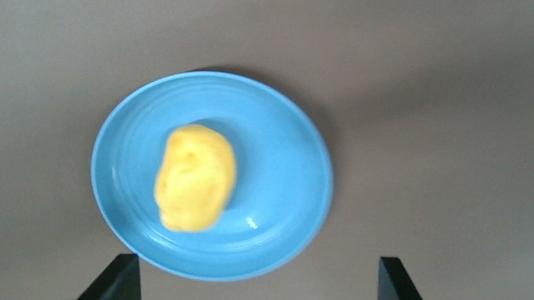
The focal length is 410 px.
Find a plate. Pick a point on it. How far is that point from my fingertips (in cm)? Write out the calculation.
Where the fingertips would meet: pixel (263, 264), depth ~ 16.4 cm
Plate: pixel (274, 214), depth ~ 36.5 cm
Forward = object depth - fingertip depth = 36.5 - 16.4 = 20.1 cm
Right of the fingertips ~ -0.3 cm
Down from the fingertips ~ 2.8 cm
Distance = sqrt(forward**2 + right**2 + down**2) = sqrt(20.1**2 + (-0.3)**2 + 2.8**2) = 20.3 cm
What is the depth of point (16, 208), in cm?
36.9
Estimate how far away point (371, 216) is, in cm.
37.6
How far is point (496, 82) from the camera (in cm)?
33.4
